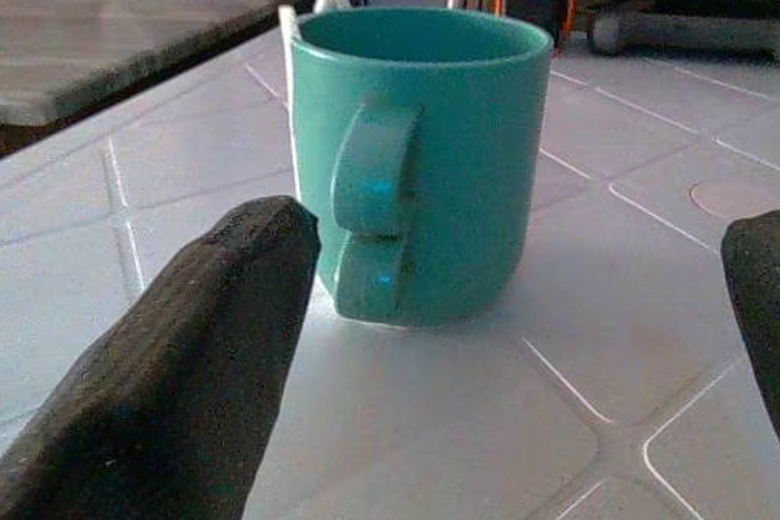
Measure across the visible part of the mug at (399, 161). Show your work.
Real size ≈ 7.4 cm
Edges: (290, 146), (534, 181)
Size in the image = √((534 − 290)² + (181 − 146)²) = 246 px
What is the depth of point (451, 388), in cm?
18.4
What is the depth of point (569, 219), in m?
0.28
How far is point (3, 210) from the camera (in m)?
0.26
